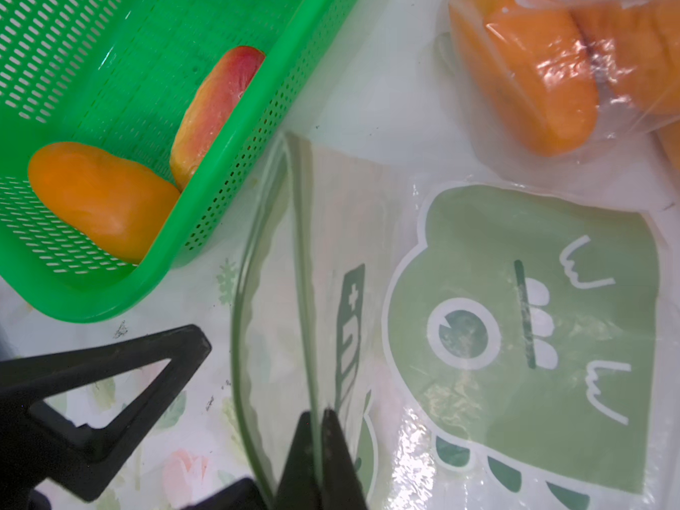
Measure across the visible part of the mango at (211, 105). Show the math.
True size ≈ 10.5 cm
Opposite edges: (171, 171), (248, 47)
Size in pixels = √((248 - 171)² + (171 - 47)²) = 146 px
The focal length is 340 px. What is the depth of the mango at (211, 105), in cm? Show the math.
Distance = focal length · true size / size in pixels = 340 · 10.5 / 146 = 24.5 cm
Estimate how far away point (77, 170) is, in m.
0.232
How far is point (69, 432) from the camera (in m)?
0.134
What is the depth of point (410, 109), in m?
0.269
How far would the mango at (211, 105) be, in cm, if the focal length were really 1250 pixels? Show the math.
Distance = focal length · true size / size in pixels = 1250 · 10.5 / 146 = 89.9 cm
